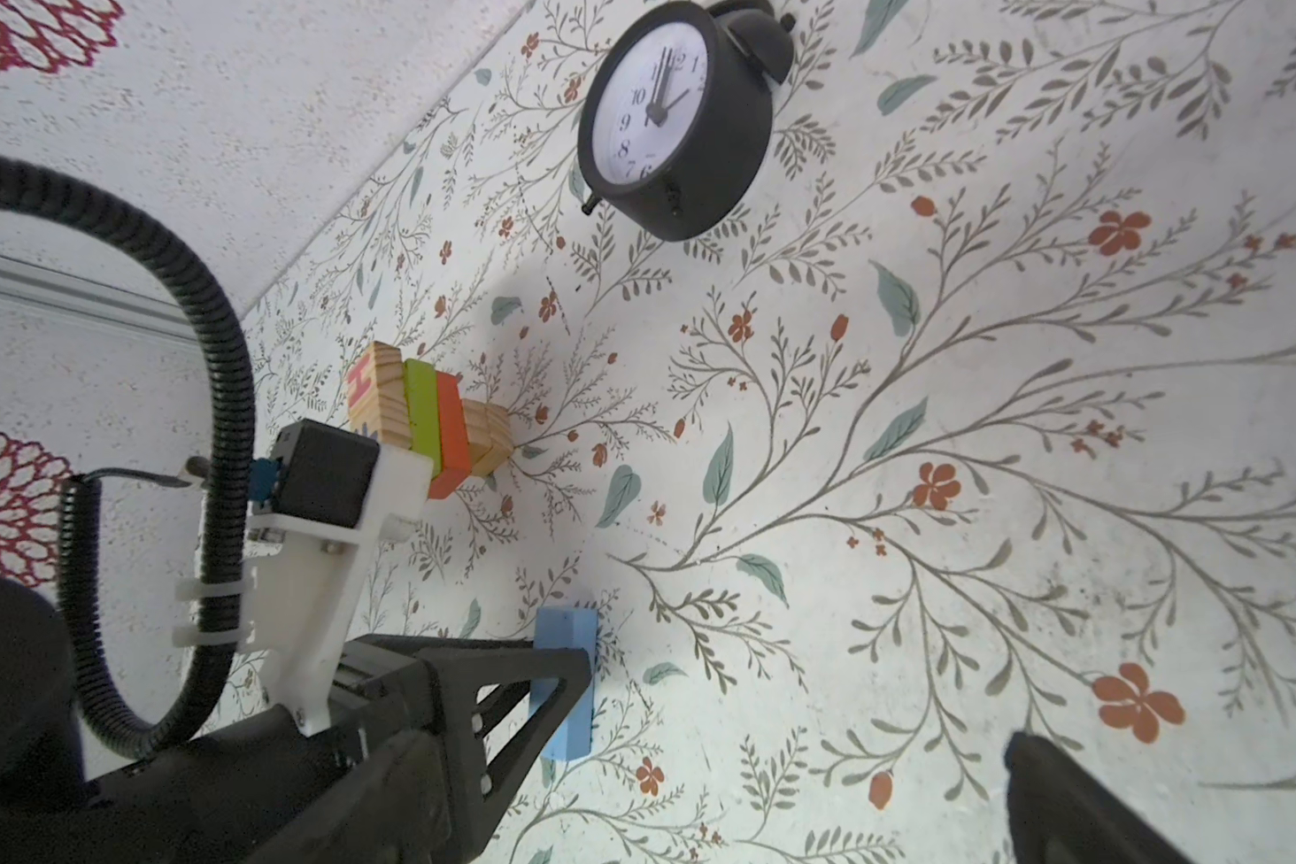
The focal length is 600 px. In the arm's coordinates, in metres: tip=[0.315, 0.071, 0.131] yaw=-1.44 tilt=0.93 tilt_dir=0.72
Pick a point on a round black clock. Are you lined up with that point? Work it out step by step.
Round black clock: at (678, 111)
Where the gripper would land if lowered straight down: (947, 688)
Offset right in the image ≈ -0.083 m
Offset up in the image ≈ 0.223 m
Image right, in the arm's axes = (cos(yaw), sin(yaw)) = (cos(-1.44), sin(-1.44)) = (0.130, -0.991)
Image up, in the arm's axes = (-sin(yaw), cos(yaw)) = (0.991, 0.130)
Move = offset right * image right + offset up * image up = -0.083 * (0.130, -0.991) + 0.223 * (0.991, 0.130) = (0.210, 0.111) m
Goal = tip + move = (0.315, 0.071) + (0.210, 0.111) = (0.525, 0.182) m
Distance to move = sqrt(0.210^2 + 0.111^2) = 0.238 m
Lined up (within 0.02 m)? 0.238 >= 0.02, so no
